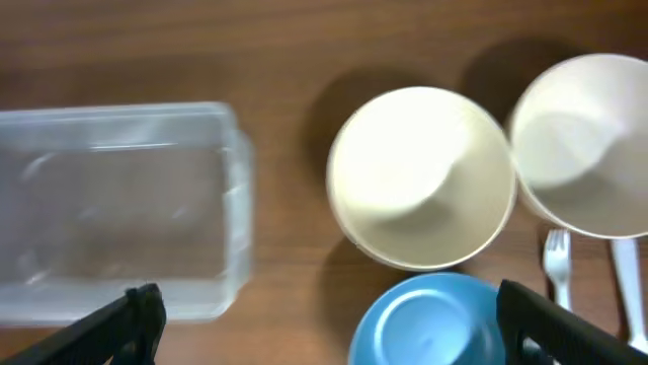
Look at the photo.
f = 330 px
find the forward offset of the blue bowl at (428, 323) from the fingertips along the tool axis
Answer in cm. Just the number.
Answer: 18.3
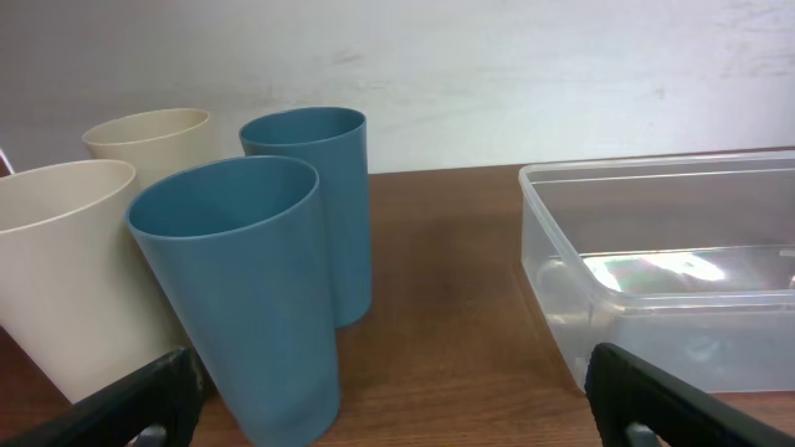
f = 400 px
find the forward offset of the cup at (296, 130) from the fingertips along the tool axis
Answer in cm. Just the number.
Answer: 26.4
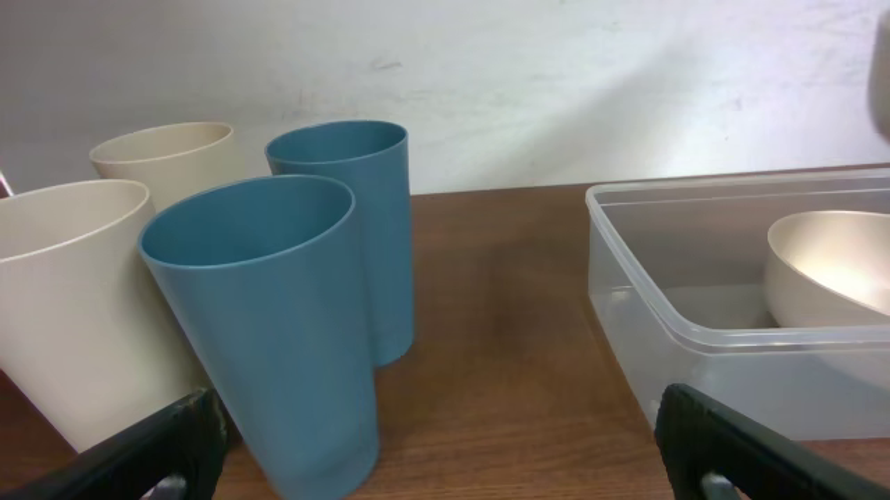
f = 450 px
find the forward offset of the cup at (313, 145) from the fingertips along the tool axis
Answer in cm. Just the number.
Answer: 25.9
